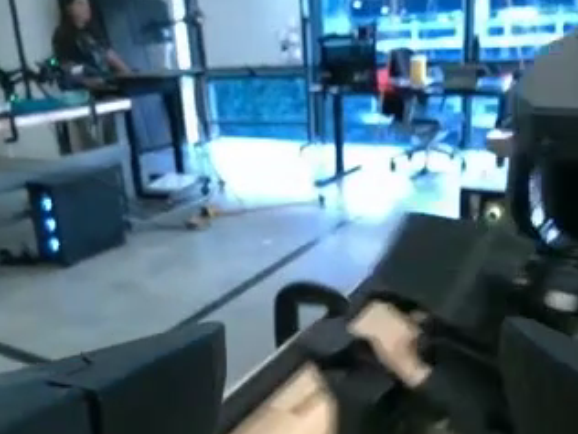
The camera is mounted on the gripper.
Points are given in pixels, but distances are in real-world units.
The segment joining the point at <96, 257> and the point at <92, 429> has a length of 3569 mm.
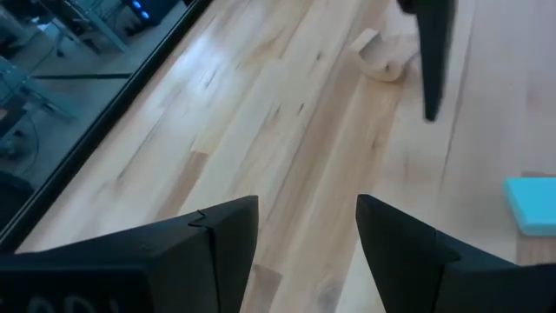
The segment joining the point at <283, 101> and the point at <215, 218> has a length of 251 mm.
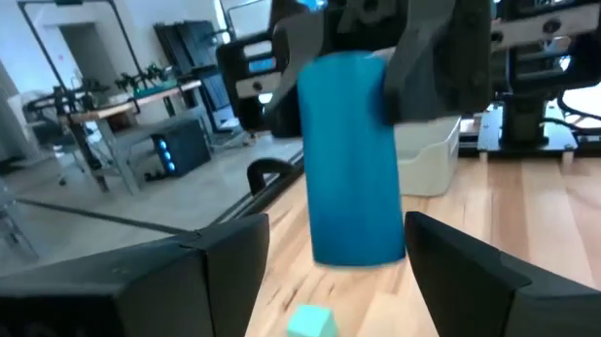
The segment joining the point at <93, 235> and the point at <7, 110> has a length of 2706 mm.
